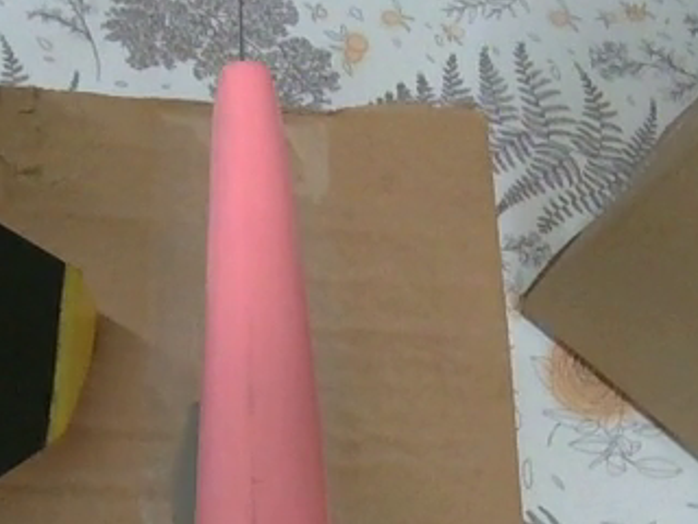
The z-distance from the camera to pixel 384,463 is 0.20m.
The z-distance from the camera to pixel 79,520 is 0.18m.
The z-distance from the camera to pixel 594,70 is 0.46m.
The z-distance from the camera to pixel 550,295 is 0.38m.
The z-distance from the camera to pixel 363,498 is 0.20m.
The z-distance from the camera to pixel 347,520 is 0.19m.
